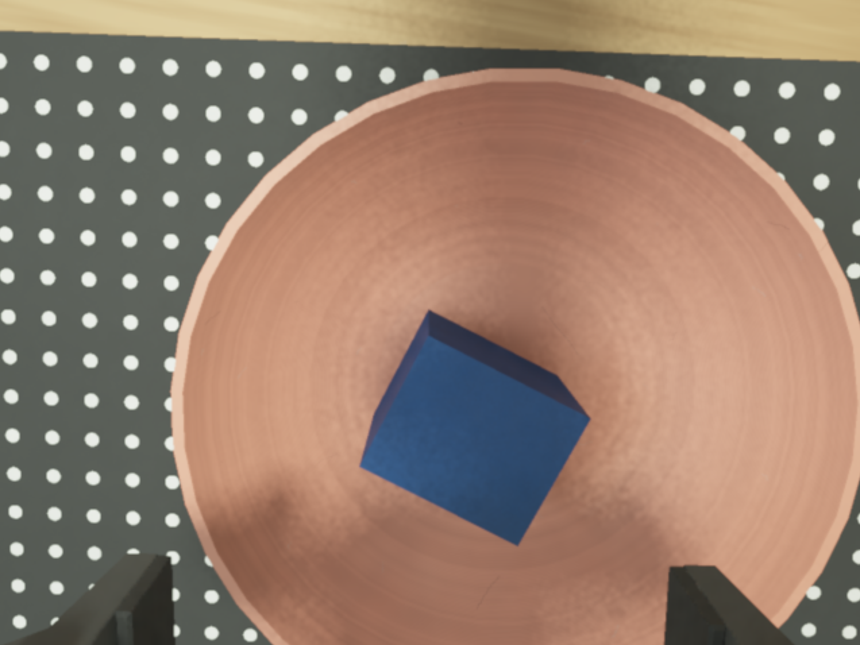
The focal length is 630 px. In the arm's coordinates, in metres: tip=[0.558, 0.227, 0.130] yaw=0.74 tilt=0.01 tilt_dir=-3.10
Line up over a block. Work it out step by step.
Block: pixel (473, 428)
Going straight down, the gripper lands at: (422, 462)
Error right in the picture ≈ 0.012 m
Error up in the picture ≈ 0.009 m
Picture right, in the arm's axes = (cos(yaw), sin(yaw)) = (cos(0.74), sin(0.74)) = (0.738, 0.674)
Picture up, in the arm's axes = (-sin(yaw), cos(yaw)) = (-0.674, 0.738)
Move = error right × picture right + error up × picture up = 0.012 × (0.738, 0.674) + 0.009 × (-0.674, 0.738) = (0.003, 0.015) m
New position = tip + move = (0.558, 0.227) + (0.003, 0.015) = (0.561, 0.242) m
Length of the move = √(0.003² + 0.015²) = 0.015 m
Lined up before the move (within 0.02 m)? 0.015 < 0.02, so yes
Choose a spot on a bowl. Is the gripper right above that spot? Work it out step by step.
Bowl: pixel (565, 279)
Going straight down, the gripper lands at: (422, 462)
Error right in the picture ≈ 0.043 m
Error up in the picture ≈ 0.043 m
Picture right, in the arm's axes = (cos(yaw), sin(yaw)) = (cos(0.74), sin(0.74)) = (0.738, 0.674)
Picture up, in the arm's axes = (-sin(yaw), cos(yaw)) = (-0.674, 0.738)
Move = error right × picture right + error up × picture up = 0.043 × (0.738, 0.674) + 0.043 × (-0.674, 0.738) = (0.003, 0.061) m
New position = tip + move = (0.558, 0.227) + (0.003, 0.061) = (0.561, 0.288) m
Length of the move = √(0.003² + 0.061²) = 0.061 m
Lined up (within 0.02 m)? 0.061 ≥ 0.02, so no
